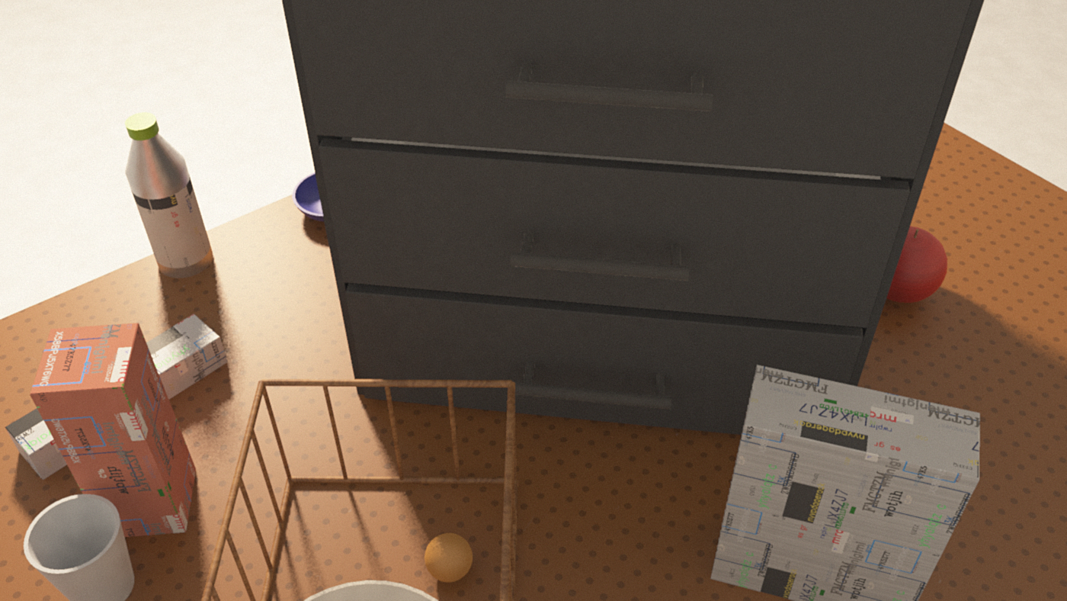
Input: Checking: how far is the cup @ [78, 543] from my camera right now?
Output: about 86.6 cm
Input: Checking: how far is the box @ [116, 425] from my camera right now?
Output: about 80.3 cm
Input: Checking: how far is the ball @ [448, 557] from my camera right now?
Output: about 85.1 cm
